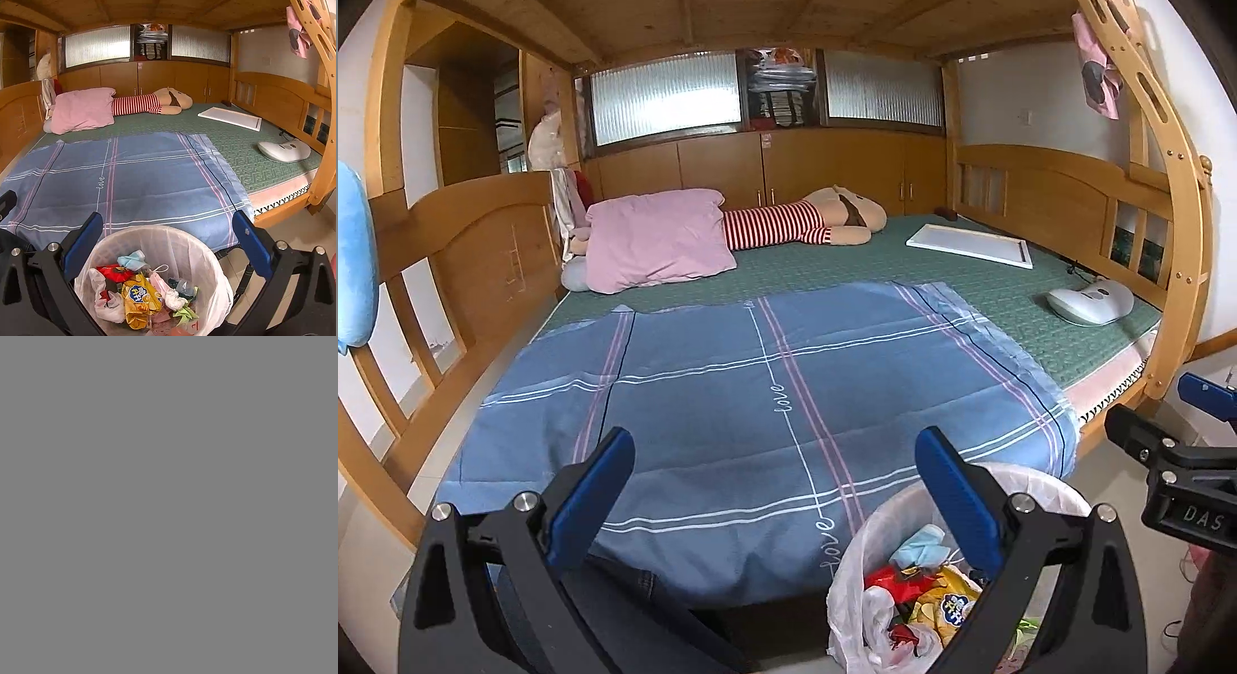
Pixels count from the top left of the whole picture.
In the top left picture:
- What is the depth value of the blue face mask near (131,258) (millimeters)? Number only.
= 306
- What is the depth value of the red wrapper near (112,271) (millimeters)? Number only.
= 276
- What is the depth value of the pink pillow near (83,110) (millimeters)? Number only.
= 986
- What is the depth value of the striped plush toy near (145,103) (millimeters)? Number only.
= 1222
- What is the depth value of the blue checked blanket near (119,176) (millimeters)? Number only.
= 556
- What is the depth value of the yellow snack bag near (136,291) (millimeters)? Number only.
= 237
